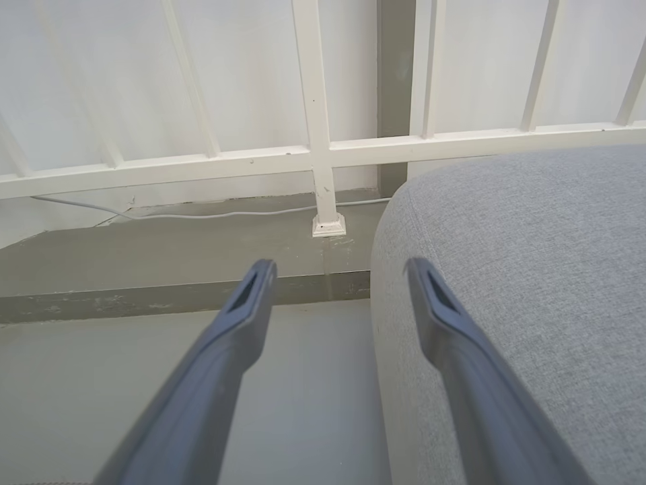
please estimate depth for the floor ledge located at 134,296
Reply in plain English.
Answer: The camera sees the floor ledge located at 134,296 at a depth of 629 millimetres.
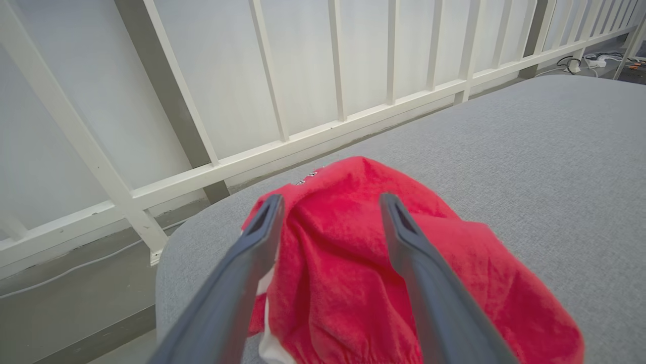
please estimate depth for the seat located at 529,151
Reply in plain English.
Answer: The camera sees the seat located at 529,151 at a depth of 278 millimetres.
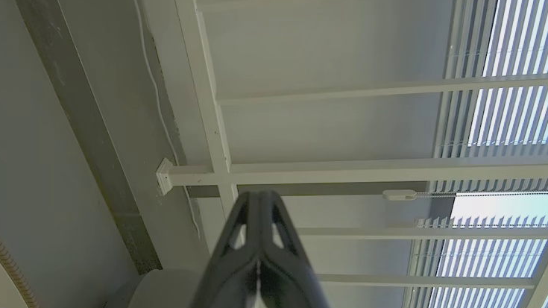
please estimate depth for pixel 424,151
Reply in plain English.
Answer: The camera sees pixel 424,151 at a depth of 1072 millimetres.
